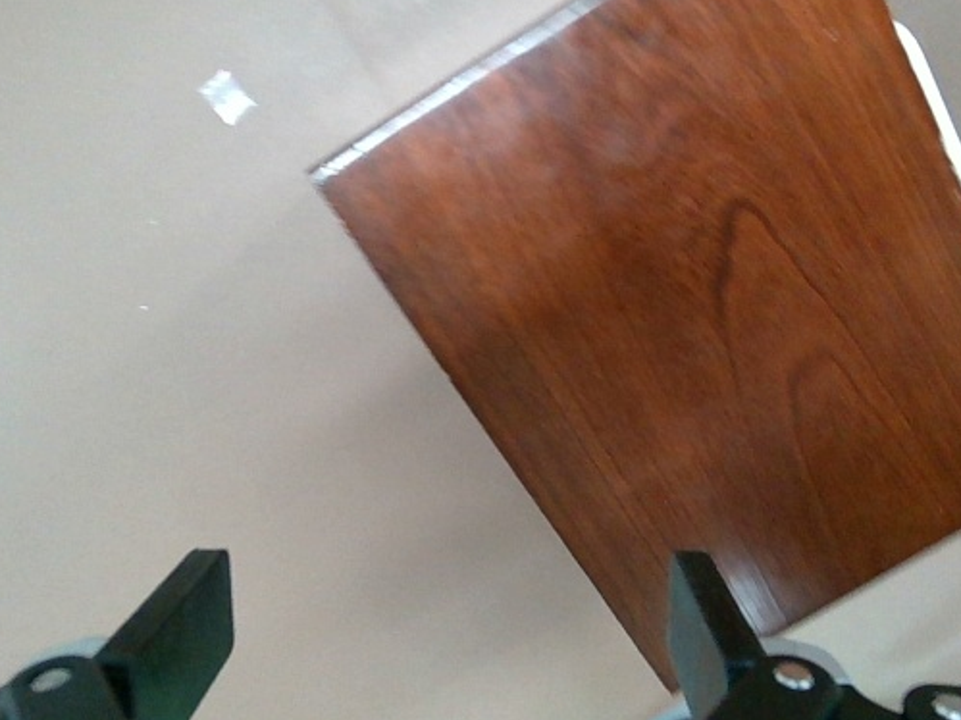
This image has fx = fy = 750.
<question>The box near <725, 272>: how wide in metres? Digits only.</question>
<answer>0.250</answer>
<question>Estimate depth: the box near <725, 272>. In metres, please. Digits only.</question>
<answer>0.350</answer>
